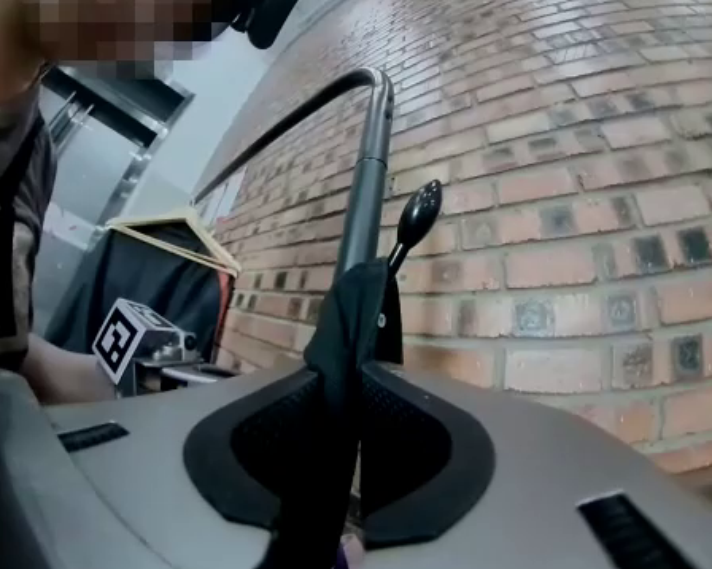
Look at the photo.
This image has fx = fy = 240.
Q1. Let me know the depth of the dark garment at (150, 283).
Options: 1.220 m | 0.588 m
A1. 0.588 m

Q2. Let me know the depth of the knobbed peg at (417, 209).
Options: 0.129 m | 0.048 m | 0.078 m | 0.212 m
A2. 0.129 m

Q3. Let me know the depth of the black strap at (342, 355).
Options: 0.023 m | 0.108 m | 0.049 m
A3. 0.108 m

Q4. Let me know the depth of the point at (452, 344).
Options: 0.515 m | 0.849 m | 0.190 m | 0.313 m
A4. 0.313 m

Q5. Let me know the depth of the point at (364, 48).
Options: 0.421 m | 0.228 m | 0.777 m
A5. 0.777 m

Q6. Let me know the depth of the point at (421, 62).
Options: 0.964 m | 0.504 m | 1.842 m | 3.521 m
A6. 0.504 m

